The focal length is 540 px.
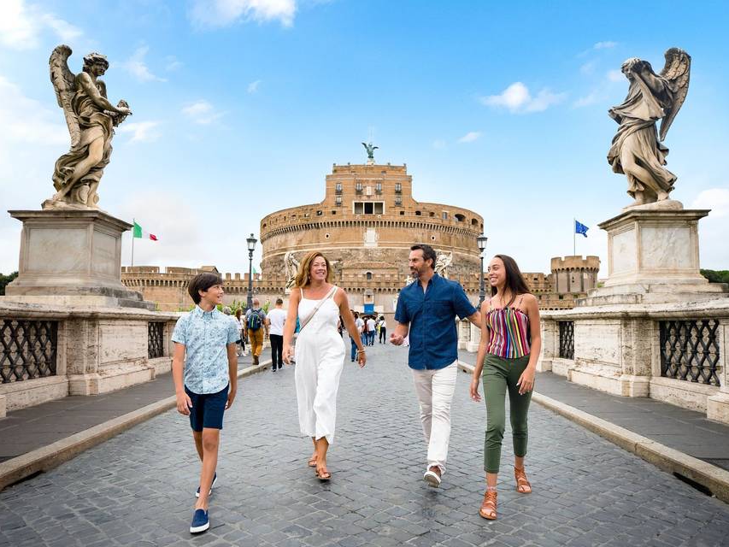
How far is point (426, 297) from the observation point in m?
3.77

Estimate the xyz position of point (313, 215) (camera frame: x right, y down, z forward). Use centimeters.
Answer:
(-688, -771, 7250)

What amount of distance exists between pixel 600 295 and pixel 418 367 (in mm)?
4787

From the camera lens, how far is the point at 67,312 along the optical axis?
6.15 meters

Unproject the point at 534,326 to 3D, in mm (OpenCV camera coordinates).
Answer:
(1051, 326, 3381)

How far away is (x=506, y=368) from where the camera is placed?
340 centimetres

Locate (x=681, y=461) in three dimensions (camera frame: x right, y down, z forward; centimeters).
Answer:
(211, 125, 365)

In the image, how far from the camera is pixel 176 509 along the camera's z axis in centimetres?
305

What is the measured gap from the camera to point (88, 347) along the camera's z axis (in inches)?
256

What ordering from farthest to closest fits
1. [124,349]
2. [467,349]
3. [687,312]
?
[467,349], [124,349], [687,312]

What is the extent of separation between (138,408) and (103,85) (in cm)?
470

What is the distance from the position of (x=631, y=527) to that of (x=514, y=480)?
0.90 m

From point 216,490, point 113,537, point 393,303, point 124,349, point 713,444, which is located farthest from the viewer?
point 393,303

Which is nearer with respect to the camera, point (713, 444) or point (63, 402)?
point (713, 444)

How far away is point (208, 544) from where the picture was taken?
258 centimetres

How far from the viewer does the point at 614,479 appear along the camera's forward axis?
3.65 metres

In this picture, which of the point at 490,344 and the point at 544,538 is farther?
the point at 490,344

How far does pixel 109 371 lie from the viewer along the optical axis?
22.7 feet

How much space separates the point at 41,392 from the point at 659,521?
5.89 m

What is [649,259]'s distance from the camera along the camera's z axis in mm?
7075

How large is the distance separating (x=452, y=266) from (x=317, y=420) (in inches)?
2647

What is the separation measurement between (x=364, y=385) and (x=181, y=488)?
5.53 meters
